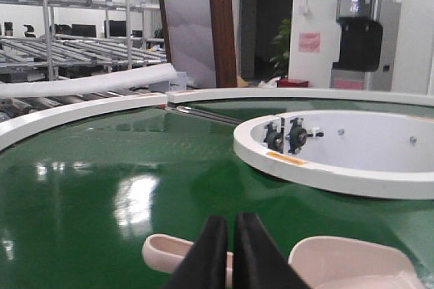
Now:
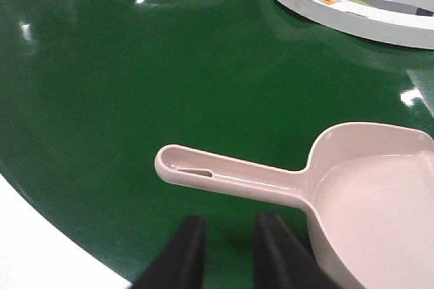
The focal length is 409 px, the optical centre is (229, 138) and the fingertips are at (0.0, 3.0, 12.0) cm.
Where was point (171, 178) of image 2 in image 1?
[158, 261]
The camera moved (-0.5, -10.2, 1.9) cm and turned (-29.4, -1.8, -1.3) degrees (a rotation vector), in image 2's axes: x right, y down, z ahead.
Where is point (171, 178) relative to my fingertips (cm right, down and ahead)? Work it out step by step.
Same point in image 1: (158, 261)
Lens distortion: small
With the camera's turn undone = (158, 261) rotated by (29.4, 1.8, 1.3) degrees = (172, 45)
Disparity in y = 45 - 178 = -133 px
Pixels from centre = 45 - 138 = -93 px
Depth = (focal length * move down - pixels from centre * move ahead) / disparity = (409 * (-10.2) - (-93) * 1.9) / (-133) = (-4171.8 - (-176.7)) / (-133) = -3995.1 / (-133) = 30.0 cm
Right of the camera = (x - centre x) * depth / focal length = (171 - 229) * 30.0 / 409 = -4.3 cm
Down from the camera = (y - centre y) * depth / focal length = (178 - 138) * 30.0 / 409 = 2.9 cm
From the fingertips = (right, down, depth) - fingertips = (-4.3, 2.9, 30.0) - (0.0, 3.0, 12.0) = (-4.3, -0.1, 18.0) cm
Between the fingers? no
